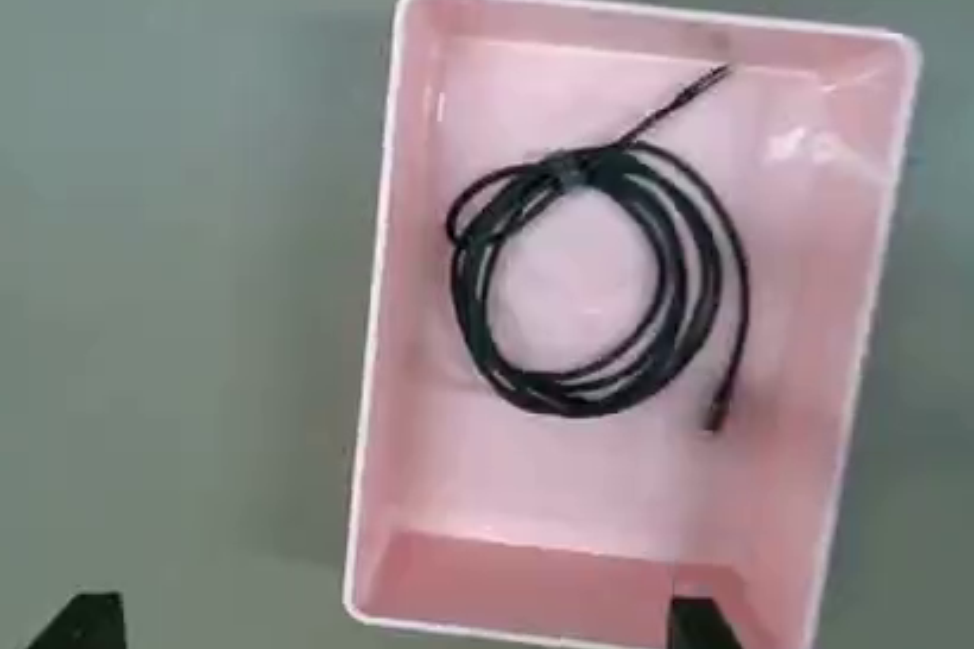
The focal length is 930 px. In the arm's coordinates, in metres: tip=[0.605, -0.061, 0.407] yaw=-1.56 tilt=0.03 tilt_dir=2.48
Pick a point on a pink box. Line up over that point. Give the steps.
Pink box: pixel (507, 524)
Going straight down, the gripper lands at: (460, 302)
Offset right in the image ~ 0.028 m
Offset up in the image ~ -0.137 m
Image right, in the arm's axes = (cos(yaw), sin(yaw)) = (cos(-1.56), sin(-1.56)) = (0.011, -1.000)
Image up, in the arm's axes = (-sin(yaw), cos(yaw)) = (1.000, 0.011)
Move = offset right * image right + offset up * image up = 0.028 * (0.011, -1.000) + (-0.137) * (1.000, 0.011) = (-0.137, -0.030) m
Target = tip + move = (0.605, -0.061) + (-0.137, -0.030) = (0.468, -0.091) m
Distance to move = sqrt((-0.137)**2 + (-0.030)**2) = 0.140 m
Lined up before moving (within 0.02 m)? 0.140 >= 0.02, so no
